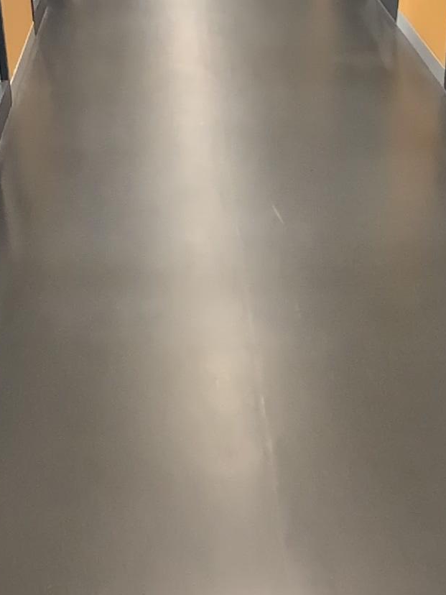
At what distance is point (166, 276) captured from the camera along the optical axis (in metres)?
3.26

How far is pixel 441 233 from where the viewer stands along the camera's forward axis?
3.48m

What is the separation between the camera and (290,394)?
2693 millimetres

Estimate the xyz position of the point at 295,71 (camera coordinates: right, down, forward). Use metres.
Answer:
(0.31, -0.98, 4.92)

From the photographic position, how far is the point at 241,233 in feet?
11.5

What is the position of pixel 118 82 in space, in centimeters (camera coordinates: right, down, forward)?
(-45, -91, 483)

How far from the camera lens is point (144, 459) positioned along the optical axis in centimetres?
248

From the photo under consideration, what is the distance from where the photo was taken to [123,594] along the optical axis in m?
2.10

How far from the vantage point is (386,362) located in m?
2.81

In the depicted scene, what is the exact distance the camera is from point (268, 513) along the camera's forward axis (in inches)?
90.6

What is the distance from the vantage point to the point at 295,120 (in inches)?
174
